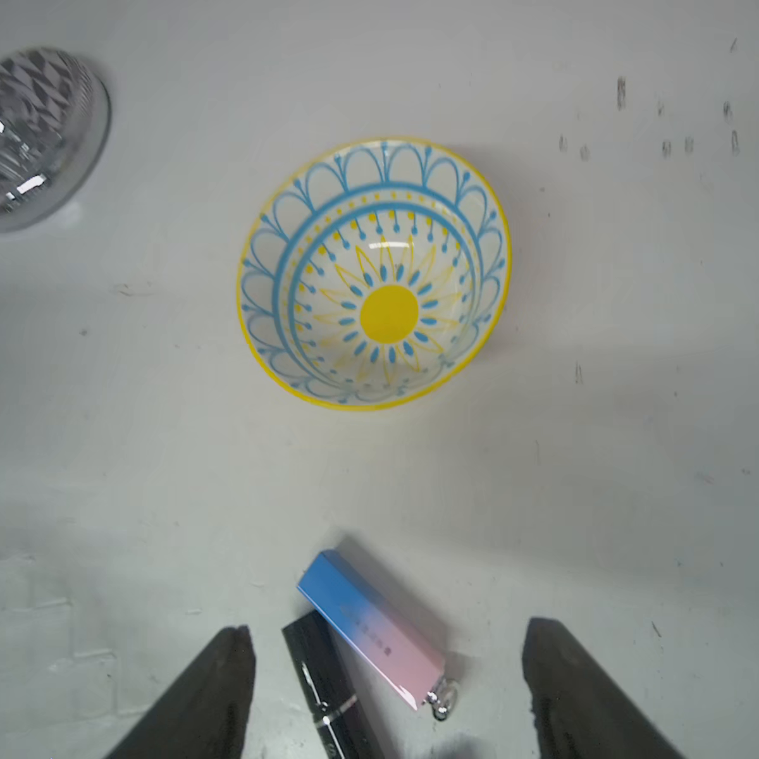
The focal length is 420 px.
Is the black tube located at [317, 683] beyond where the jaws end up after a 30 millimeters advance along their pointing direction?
Yes
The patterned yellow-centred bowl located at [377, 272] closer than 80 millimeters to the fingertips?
No
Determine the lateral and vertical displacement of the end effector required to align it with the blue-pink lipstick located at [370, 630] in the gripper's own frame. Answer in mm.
3 millimeters left / 78 millimeters down
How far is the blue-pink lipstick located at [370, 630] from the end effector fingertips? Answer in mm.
99 millimeters
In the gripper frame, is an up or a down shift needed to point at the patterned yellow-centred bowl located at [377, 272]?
Up
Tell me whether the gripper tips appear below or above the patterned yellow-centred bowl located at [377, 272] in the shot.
Below
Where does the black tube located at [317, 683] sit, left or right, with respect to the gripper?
Left
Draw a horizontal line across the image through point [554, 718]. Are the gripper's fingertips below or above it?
Above
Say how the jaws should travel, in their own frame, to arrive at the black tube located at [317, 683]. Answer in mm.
26 millimeters left / 99 millimeters down / 51 millimeters forward
